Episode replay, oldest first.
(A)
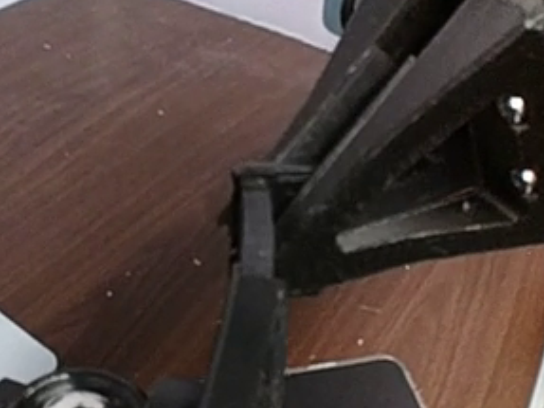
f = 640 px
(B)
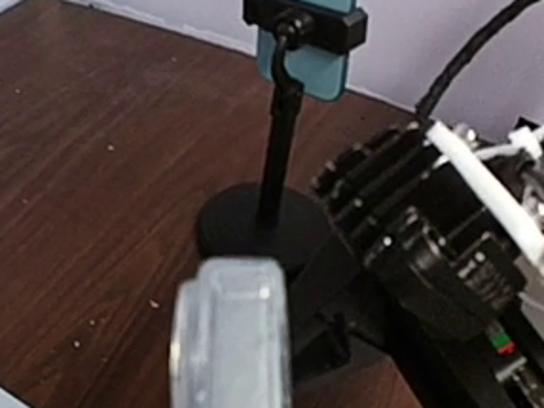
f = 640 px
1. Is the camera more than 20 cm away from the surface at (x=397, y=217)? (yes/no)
no
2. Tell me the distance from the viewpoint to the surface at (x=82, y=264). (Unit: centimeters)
about 48.8 cm
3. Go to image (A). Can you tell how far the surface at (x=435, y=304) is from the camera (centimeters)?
about 44.7 cm
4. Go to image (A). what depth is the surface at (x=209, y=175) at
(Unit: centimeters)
about 52.4 cm
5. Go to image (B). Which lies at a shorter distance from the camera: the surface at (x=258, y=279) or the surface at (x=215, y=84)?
the surface at (x=258, y=279)
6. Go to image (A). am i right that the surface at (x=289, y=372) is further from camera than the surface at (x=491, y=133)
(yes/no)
yes
